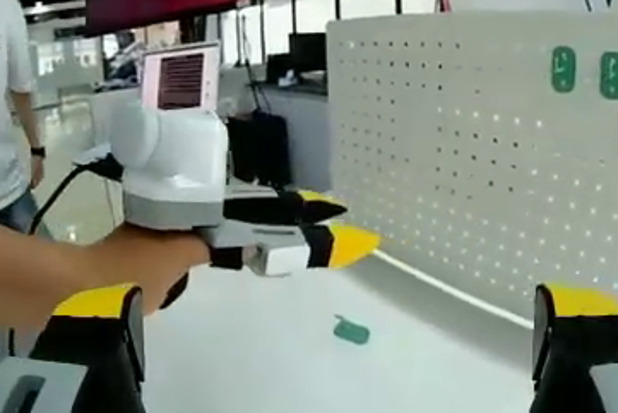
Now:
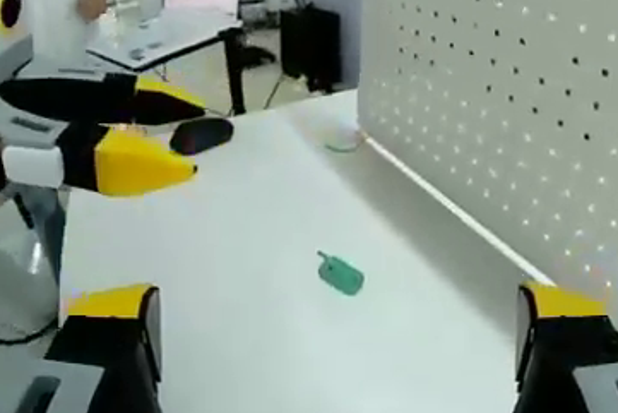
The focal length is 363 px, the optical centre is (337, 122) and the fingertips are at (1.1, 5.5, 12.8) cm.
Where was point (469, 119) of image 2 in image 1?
[425, 210]
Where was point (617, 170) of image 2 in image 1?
[531, 225]
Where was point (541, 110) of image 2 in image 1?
[474, 196]
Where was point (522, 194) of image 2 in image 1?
[470, 254]
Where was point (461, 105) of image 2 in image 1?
[418, 200]
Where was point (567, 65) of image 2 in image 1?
[488, 164]
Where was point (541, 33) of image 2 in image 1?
[469, 144]
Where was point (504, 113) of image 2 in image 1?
[449, 202]
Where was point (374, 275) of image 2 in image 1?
[376, 329]
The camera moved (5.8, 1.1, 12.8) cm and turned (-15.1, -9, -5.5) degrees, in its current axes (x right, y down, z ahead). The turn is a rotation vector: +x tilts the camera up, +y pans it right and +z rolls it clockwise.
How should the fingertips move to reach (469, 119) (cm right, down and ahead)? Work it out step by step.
Same point in image 1: (425, 210)
Lens distortion: too large to triangulate
Depth ≈ 33.4 cm
Right of the camera ≈ 12.7 cm
Down from the camera ≈ -0.4 cm
Offset = (right, down, depth) - fingertips = (12.7, -0.4, 33.4) - (1.1, 5.5, 12.8) = (11.6, -5.9, 20.6) cm
Is that point where the fingertips would close? no
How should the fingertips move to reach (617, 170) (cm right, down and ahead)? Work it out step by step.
Same point in image 1: (531, 225)
Lens distortion: too large to triangulate
Depth ≈ 20.4 cm
Right of the camera ≈ 20.3 cm
Down from the camera ≈ 3.5 cm
Offset = (right, down, depth) - fingertips = (20.3, 3.5, 20.4) - (1.1, 5.5, 12.8) = (19.2, -2.0, 7.6) cm
Is that point where the fingertips would close? no
